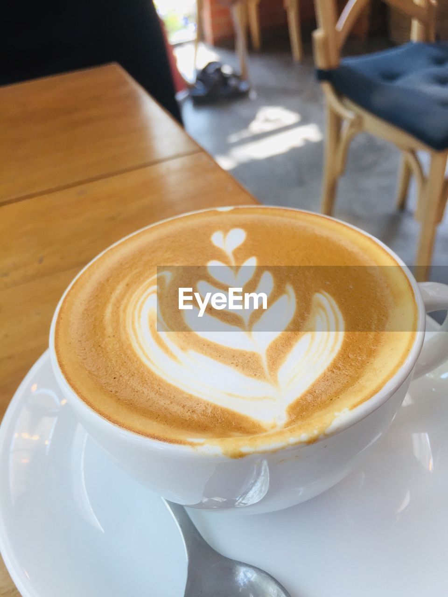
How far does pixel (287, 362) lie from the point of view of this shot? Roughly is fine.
100 cm
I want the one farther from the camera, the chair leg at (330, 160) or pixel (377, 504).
the chair leg at (330, 160)
